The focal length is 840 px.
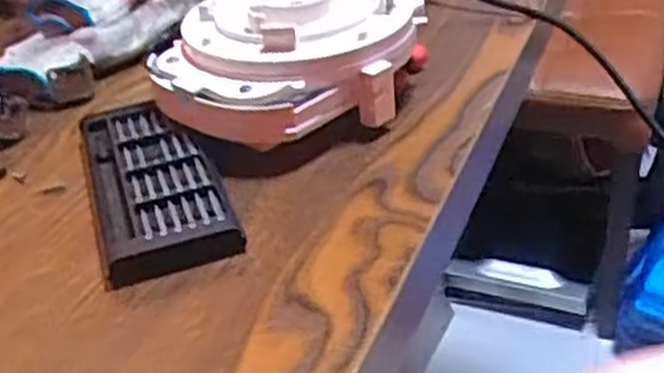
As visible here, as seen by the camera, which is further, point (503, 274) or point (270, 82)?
point (503, 274)

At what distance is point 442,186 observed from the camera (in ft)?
1.43

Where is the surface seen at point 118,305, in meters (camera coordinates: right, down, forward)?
(-0.095, 0.053, 0.378)

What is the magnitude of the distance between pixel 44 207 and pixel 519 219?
1.08 meters

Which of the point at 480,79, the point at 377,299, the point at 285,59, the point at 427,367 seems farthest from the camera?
the point at 427,367

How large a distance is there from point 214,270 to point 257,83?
4.41 inches

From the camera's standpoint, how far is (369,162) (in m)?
0.46

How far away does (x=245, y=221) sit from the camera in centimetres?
41.6

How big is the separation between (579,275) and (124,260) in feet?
3.87

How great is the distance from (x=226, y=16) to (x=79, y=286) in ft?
0.61

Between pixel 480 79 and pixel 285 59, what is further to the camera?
pixel 480 79

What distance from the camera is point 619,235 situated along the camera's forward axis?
4.590ft

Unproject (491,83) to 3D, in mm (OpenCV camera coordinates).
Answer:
(99, -64, 525)

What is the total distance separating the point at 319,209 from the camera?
42.4 cm

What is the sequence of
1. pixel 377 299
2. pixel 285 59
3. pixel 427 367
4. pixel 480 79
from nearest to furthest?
pixel 377 299, pixel 285 59, pixel 480 79, pixel 427 367

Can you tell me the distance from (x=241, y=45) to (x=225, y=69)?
1.8 centimetres

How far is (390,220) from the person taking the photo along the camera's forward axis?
41.4cm

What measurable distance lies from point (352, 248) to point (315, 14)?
0.15 m

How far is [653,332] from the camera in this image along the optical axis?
1.23 meters

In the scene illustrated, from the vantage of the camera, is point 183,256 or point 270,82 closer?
point 183,256

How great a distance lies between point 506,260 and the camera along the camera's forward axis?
1.43m

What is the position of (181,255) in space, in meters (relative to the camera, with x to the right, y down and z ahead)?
(-0.070, 0.032, 0.391)

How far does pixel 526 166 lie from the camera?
1413 millimetres
